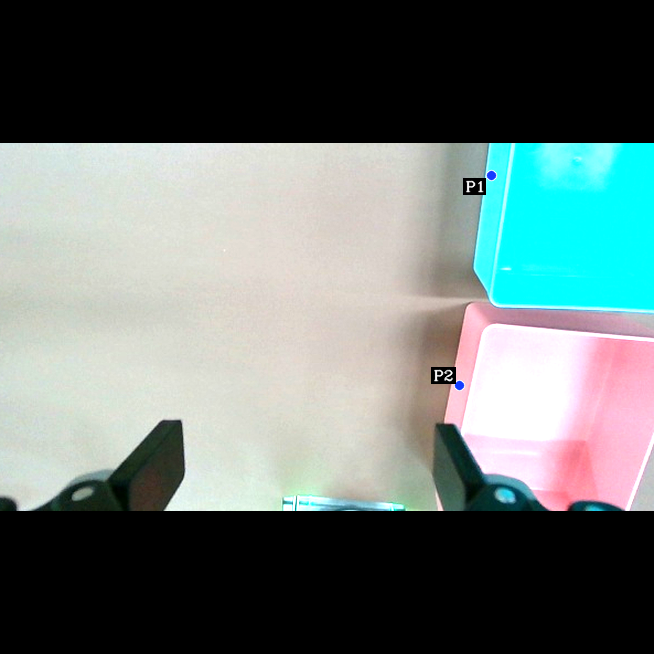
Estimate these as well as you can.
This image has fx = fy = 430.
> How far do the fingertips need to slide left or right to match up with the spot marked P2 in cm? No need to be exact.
17 to the right
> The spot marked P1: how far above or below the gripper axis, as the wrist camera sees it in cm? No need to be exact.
14 up
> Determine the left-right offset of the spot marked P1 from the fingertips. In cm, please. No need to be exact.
19 to the right
